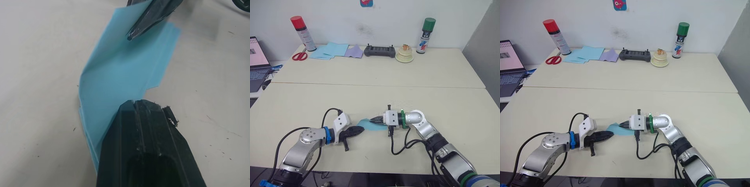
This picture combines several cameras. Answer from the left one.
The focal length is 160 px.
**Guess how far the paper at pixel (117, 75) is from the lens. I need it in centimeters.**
10.5cm

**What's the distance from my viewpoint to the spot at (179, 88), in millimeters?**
122mm

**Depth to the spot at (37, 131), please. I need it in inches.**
3.5in

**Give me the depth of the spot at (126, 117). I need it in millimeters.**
69mm

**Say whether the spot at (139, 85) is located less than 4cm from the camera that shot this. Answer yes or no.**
no

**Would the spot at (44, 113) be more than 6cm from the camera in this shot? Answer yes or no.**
yes

